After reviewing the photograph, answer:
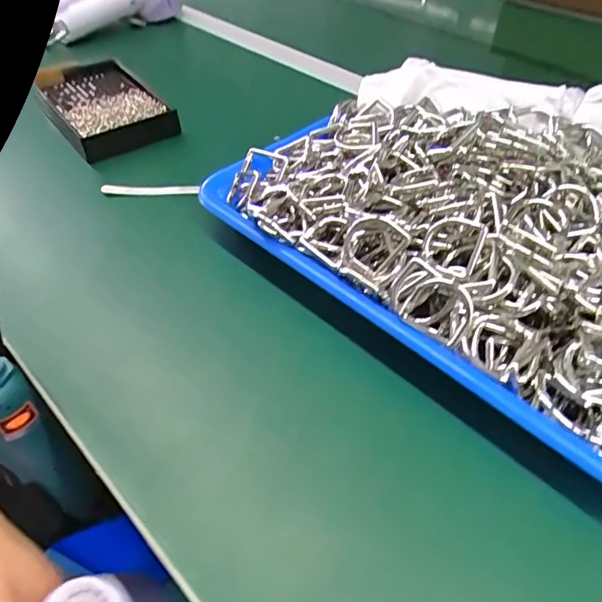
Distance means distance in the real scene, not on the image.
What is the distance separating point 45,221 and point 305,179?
0.880 feet

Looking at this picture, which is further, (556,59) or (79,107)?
(556,59)

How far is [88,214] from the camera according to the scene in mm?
427

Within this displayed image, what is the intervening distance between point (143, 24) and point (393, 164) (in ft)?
1.574

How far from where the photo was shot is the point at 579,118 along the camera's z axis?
33.7 cm

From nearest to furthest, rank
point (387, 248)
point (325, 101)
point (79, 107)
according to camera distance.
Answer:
1. point (387, 248)
2. point (79, 107)
3. point (325, 101)

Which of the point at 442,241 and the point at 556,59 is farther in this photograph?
the point at 556,59

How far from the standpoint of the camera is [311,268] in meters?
0.286

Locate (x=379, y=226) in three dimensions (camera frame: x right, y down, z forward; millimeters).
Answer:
(46, -43, 274)

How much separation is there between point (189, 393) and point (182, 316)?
3.20 inches

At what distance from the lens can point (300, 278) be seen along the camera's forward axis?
31.0 centimetres

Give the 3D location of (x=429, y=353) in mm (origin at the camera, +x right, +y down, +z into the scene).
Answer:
(67, 27, 245)

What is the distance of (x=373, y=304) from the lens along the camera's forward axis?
0.874 ft

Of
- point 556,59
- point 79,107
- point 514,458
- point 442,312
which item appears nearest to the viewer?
point 514,458

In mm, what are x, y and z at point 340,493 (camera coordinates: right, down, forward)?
(34, 169, 415)

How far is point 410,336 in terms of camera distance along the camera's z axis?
9.91 inches

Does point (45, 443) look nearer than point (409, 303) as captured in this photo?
No

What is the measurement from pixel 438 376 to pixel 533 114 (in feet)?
0.724

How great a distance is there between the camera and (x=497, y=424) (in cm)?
23.9

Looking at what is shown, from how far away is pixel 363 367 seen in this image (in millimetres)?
294

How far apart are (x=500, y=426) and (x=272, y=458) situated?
25.2 centimetres

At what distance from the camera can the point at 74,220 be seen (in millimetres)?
435

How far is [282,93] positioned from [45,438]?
0.413m
